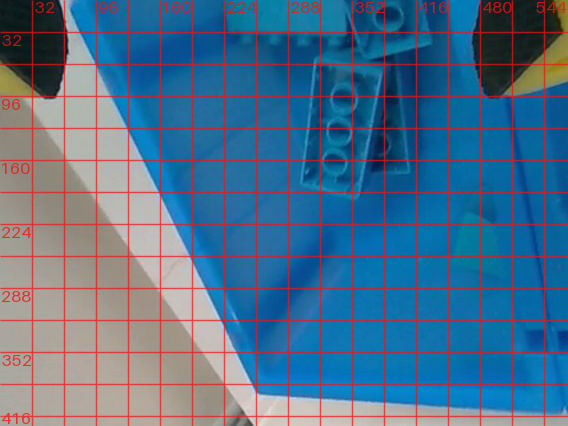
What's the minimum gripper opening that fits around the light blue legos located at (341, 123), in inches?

1.2 in

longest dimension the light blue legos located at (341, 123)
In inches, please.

2.7 in

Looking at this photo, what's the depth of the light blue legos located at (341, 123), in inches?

10.4 in

